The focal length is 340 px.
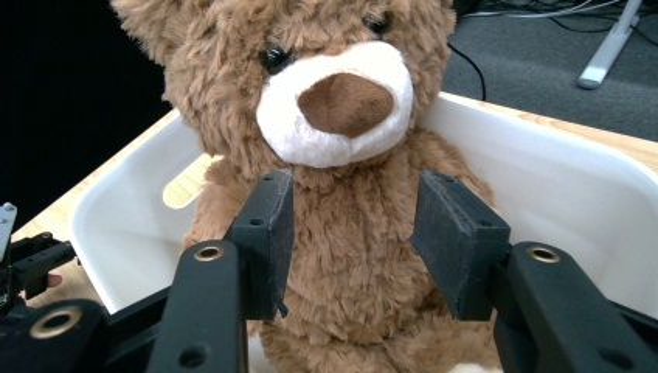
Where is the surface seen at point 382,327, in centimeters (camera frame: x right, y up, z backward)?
(3.0, -7.8, -18.7)

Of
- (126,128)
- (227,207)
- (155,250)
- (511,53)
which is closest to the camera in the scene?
(227,207)

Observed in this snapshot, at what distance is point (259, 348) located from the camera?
229mm

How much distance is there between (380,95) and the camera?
11.7 centimetres

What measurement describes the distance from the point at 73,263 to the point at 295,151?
0.359 meters

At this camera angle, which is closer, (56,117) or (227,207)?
(227,207)

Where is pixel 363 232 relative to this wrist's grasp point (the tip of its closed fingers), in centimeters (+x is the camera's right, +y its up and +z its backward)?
(0.9, -1.6, -5.4)

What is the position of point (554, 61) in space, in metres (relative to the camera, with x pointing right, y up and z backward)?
(0.909, 0.500, -1.343)

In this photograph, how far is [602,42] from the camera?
51.59 inches

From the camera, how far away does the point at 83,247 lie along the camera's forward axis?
0.174m

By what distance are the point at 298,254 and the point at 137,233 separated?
5.32 inches

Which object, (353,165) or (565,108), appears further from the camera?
(565,108)

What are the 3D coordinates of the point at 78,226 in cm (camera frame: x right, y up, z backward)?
(-13.9, -2.2, -18.6)

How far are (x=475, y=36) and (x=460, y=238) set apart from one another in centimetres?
177.8

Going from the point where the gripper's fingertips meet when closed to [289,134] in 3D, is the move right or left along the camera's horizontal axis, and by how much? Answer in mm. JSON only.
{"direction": "left", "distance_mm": 23}

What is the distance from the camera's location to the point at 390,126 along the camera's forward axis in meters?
0.126

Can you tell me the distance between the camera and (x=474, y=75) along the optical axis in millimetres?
1402

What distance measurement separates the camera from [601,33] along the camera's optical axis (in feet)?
4.555

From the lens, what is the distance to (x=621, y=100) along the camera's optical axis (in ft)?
3.767

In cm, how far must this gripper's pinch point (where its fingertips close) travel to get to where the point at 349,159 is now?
2.8

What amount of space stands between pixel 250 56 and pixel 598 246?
0.572ft

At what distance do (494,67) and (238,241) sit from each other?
158.6 cm

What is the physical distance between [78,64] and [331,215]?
999 millimetres

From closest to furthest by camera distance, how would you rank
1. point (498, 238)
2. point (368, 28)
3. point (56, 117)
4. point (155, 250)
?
point (498, 238) → point (368, 28) → point (155, 250) → point (56, 117)

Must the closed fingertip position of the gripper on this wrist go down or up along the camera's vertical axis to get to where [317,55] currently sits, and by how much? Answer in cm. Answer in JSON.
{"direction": "up", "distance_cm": 5.3}

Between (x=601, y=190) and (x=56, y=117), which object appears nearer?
(x=601, y=190)

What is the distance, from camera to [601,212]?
0.493 feet
